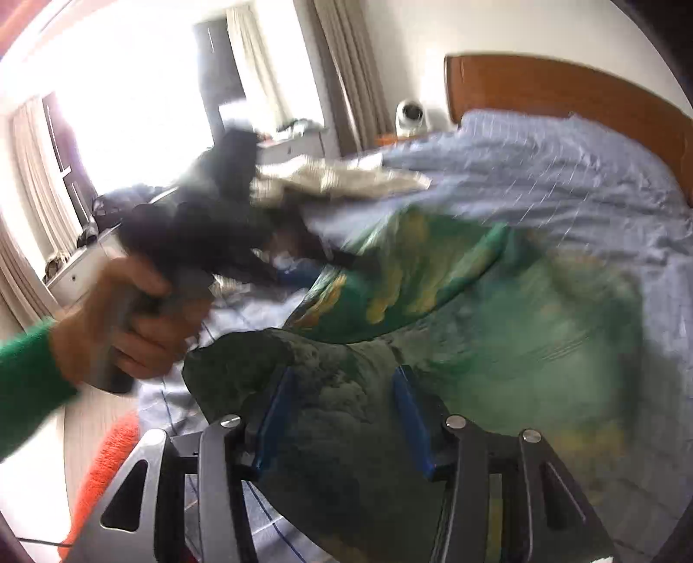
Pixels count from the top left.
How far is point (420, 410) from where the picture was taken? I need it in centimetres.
Approximately 8.2 cm.
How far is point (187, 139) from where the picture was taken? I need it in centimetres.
Approximately 188.6 cm.
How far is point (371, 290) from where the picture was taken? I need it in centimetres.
Approximately 17.0 cm.
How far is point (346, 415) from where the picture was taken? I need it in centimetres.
Approximately 11.2 cm.
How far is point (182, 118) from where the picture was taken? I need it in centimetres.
Approximately 174.8 cm.
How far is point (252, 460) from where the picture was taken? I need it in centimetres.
Approximately 6.2 cm.
